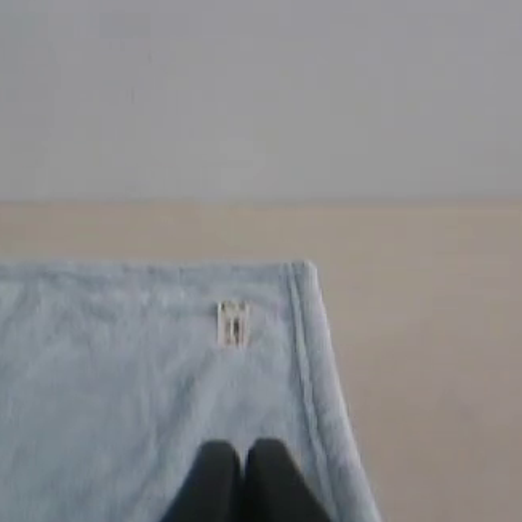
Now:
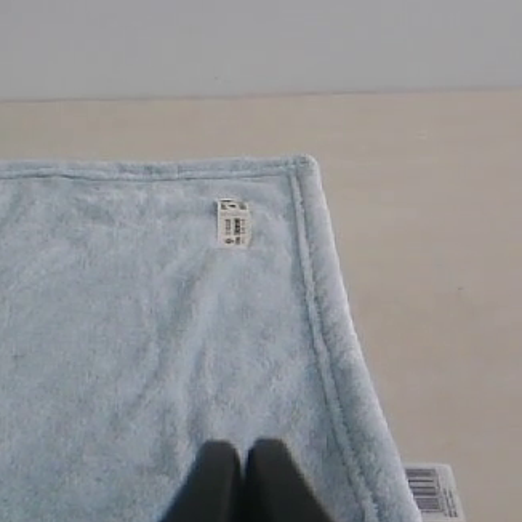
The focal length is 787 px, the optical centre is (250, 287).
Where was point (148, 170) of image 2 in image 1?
[150, 271]
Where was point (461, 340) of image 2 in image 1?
[455, 442]
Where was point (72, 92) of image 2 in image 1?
[80, 197]
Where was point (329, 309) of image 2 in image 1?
[325, 410]
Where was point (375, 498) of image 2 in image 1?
out of view
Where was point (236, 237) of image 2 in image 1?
[235, 338]
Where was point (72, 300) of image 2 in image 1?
[74, 396]
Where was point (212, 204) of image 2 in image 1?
[212, 305]
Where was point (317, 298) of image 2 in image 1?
[314, 399]
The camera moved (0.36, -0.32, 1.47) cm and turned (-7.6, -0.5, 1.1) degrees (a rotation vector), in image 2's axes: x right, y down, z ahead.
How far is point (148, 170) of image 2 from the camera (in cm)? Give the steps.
In image 1: (150, 271)
Lens distortion: small
Without the rotation = (150, 271) rotated by (7.6, 0.5, -1.1) degrees = (155, 168)
Parallax in x = 155 - 148 = 7 px, too small to triangulate
Estimated depth ~ 53.8 cm
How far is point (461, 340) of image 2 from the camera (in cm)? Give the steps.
In image 1: (455, 442)
Lens distortion: small
Without the rotation = (455, 442) rotated by (7.6, 0.5, -1.1) degrees = (461, 332)
Parallax in y = 332 - 340 = -8 px, too small to triangulate
Estimated depth ~ 40.9 cm
